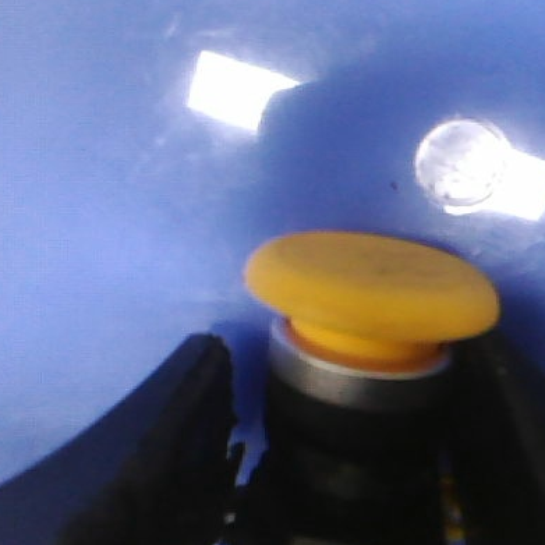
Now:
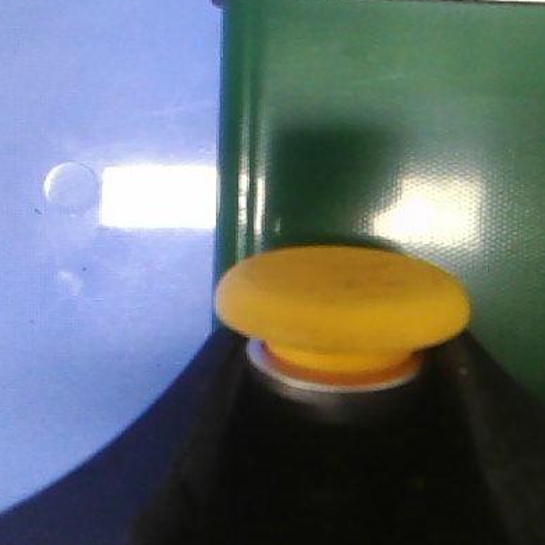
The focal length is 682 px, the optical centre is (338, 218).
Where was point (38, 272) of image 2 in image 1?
hidden
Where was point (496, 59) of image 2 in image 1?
out of view
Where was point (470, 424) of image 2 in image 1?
on the gripper
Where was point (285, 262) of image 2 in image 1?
moved
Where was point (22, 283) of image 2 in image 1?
hidden
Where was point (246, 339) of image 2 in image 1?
on the gripper
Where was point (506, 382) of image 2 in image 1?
on the gripper
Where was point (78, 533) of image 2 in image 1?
on the gripper
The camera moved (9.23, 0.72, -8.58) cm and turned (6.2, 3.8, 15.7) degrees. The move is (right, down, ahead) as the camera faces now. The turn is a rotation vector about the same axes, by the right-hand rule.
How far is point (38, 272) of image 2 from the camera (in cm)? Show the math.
Same point in image 1: hidden, so can't triangulate
Depth by eye ≈ 21.0 cm
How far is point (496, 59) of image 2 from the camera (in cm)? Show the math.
Same point in image 1: out of view, so can't triangulate
Depth by eye ≈ 14.4 cm
